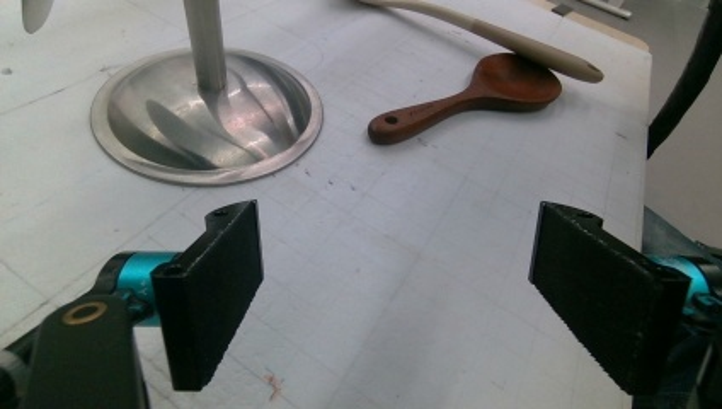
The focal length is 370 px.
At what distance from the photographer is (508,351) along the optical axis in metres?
0.183

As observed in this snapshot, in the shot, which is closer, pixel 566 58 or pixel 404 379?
pixel 404 379

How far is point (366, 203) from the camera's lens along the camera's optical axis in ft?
0.744

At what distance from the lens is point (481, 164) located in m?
0.269

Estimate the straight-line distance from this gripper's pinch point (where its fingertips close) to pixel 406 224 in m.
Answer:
0.110

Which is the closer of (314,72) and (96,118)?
(96,118)

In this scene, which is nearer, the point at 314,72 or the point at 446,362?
the point at 446,362

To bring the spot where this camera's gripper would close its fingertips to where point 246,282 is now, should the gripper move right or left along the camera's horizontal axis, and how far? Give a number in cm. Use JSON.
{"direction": "left", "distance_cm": 3.8}

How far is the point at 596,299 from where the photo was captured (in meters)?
0.079

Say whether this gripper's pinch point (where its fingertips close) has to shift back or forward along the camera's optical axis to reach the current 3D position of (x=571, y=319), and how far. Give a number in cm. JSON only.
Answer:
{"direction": "back", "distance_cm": 2.6}

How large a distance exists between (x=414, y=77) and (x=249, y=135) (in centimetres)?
16.2

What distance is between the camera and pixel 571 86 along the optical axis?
0.370 meters

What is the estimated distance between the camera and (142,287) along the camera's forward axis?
0.239 feet

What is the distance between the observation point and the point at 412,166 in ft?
0.837

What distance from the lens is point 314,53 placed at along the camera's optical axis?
32.3cm

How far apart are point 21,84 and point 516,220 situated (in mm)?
333

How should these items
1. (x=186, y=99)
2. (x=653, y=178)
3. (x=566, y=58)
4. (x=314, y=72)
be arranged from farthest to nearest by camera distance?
(x=653, y=178) → (x=566, y=58) → (x=314, y=72) → (x=186, y=99)

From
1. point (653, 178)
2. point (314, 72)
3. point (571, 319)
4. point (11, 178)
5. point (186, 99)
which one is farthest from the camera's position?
point (653, 178)

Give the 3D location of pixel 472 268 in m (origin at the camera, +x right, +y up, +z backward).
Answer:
(0.063, -0.037, -0.211)

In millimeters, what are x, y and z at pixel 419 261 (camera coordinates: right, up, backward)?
(32, -32, -207)

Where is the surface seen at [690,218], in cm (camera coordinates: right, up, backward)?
(109.2, -4.9, -121.8)

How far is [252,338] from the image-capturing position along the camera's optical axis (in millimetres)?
165

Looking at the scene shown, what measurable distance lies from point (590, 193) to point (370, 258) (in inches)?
7.16

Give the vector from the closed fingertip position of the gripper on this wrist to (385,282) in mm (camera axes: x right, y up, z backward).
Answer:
(3, -34, -82)

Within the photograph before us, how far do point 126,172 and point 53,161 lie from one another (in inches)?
1.56

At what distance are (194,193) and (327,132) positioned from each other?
0.324ft

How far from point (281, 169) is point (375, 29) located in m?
0.216
